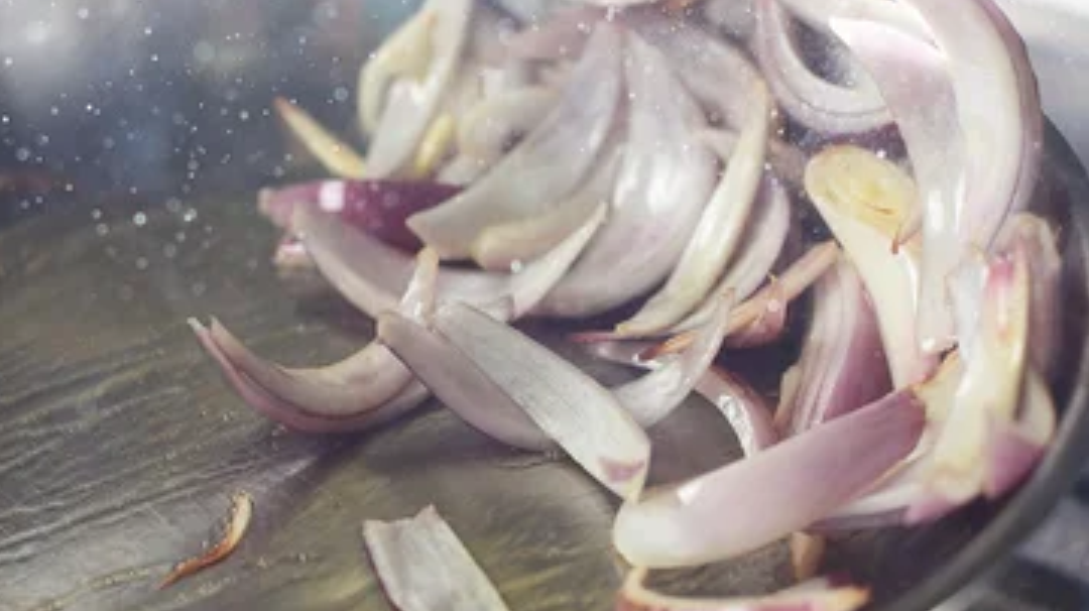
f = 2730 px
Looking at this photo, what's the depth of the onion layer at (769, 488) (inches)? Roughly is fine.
18 in
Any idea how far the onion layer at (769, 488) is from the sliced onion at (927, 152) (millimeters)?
75 mm
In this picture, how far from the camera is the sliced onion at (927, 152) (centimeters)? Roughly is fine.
48 cm
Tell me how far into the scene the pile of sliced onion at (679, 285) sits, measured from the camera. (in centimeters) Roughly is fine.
51 cm
